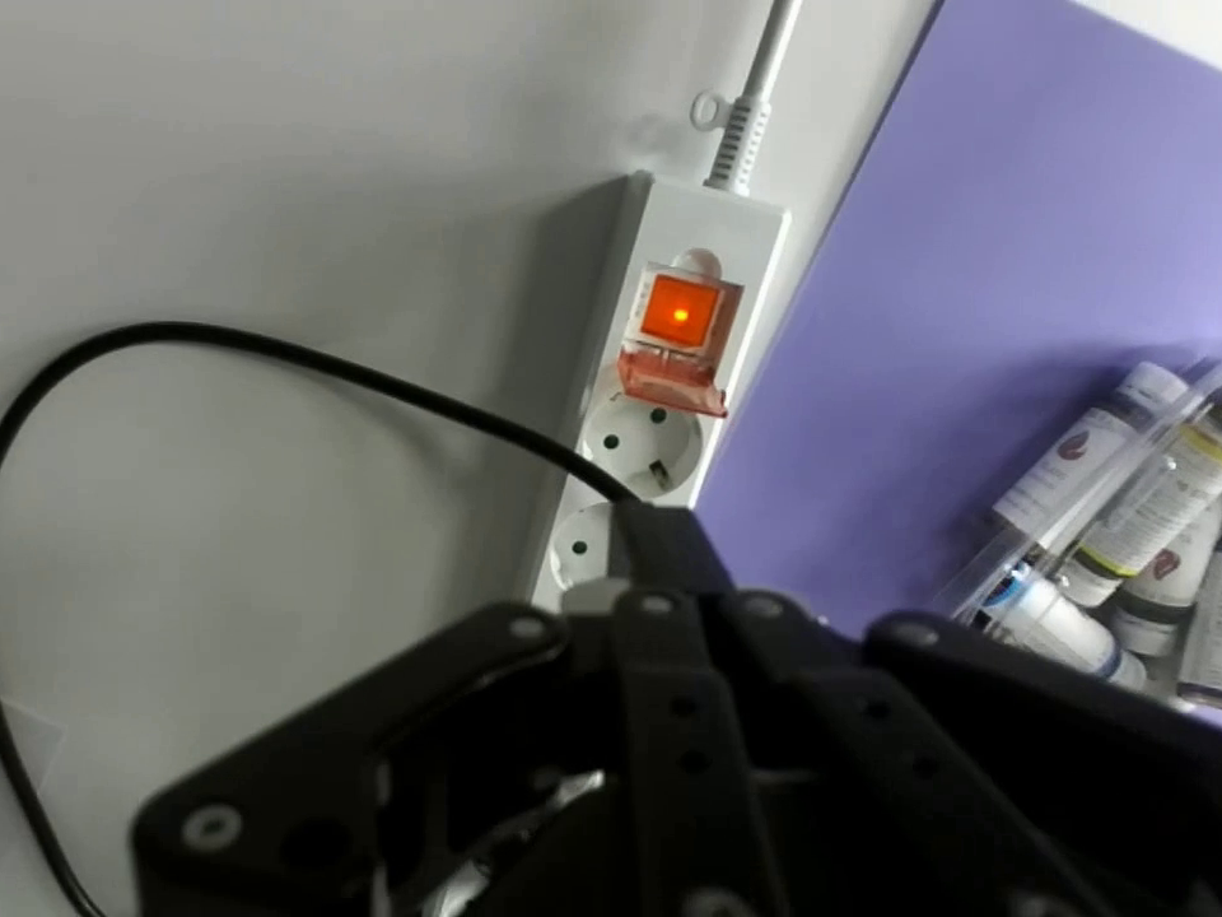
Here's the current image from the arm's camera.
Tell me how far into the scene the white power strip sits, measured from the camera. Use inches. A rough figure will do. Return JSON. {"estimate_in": 12}
